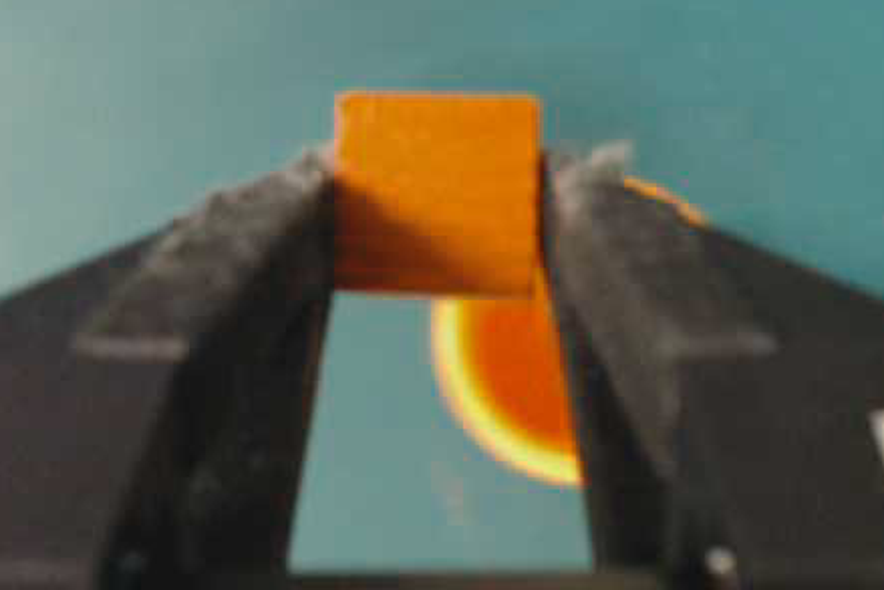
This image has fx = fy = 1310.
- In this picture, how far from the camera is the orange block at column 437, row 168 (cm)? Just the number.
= 14.2
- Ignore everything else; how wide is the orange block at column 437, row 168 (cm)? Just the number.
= 2.2
